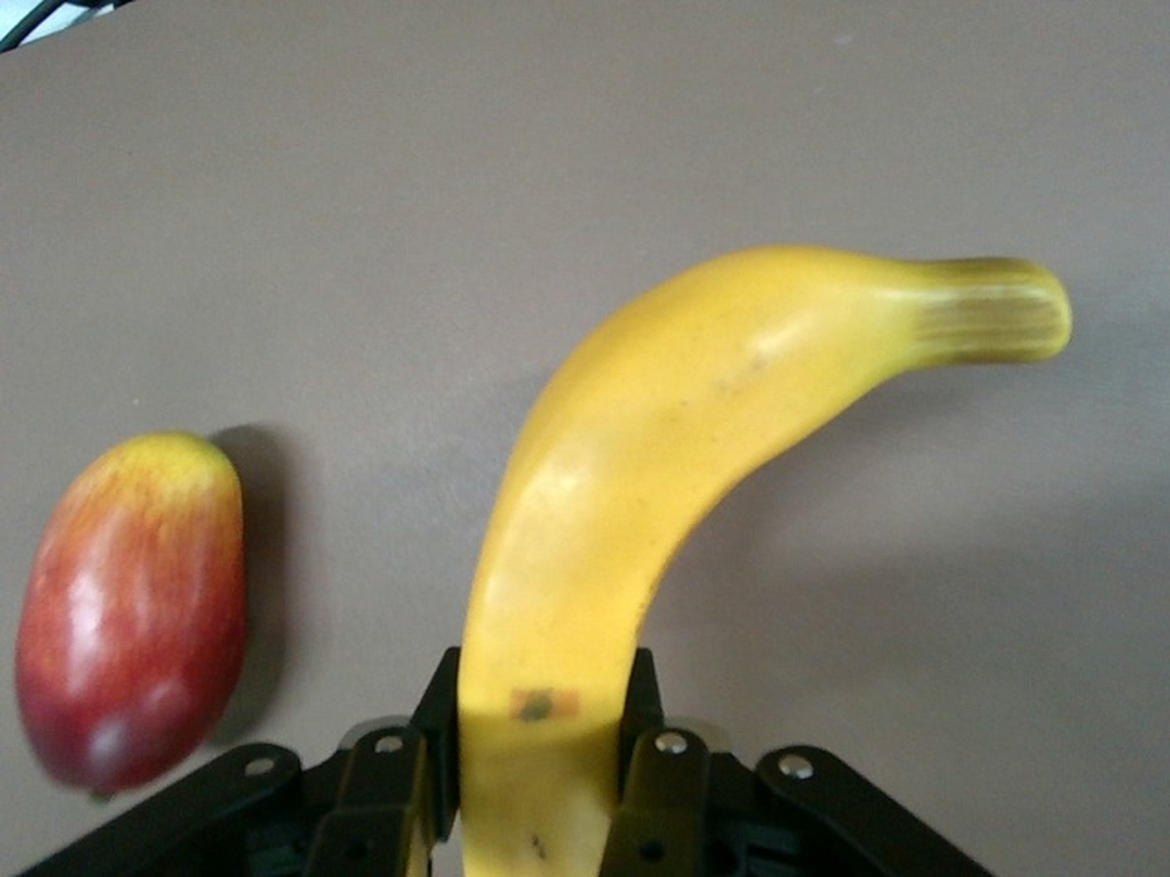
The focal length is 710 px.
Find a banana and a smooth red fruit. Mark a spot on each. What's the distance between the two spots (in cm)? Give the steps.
Banana: at (721, 366), depth ~ 12.4 cm
Smooth red fruit: at (136, 616), depth ~ 21.0 cm
Difference in the image plane ~ 17.2 cm
Depth difference = 21.0 - 12.4 = 8.6 cm
Straight-line distance = sqrt(difference in the image plane**2 + depth difference**2) = sqrt(17.2**2 + 8.6**2) = 19.2 cm
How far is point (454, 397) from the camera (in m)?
0.237
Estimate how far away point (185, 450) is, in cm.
22.4
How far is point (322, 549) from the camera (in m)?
0.250
